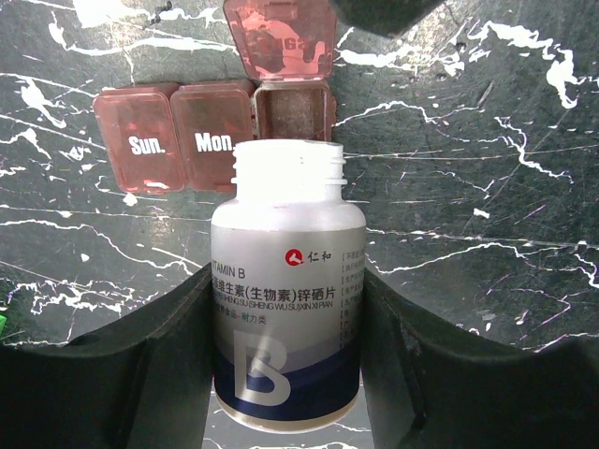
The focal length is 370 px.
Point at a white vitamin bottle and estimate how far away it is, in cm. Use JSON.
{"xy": [290, 240], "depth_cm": 9.9}
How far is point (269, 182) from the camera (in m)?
0.104
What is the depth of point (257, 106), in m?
0.130
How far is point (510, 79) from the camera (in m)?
0.140
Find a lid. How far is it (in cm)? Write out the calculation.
Location: (284, 37)
Edges: (234, 40), (333, 40)
Size in the image = 333 - 234 = 99 px
True size ≈ 2.7 cm
Distance = focal length * true size / size in the image = 370 * 2.7 / 99 = 10.1 cm
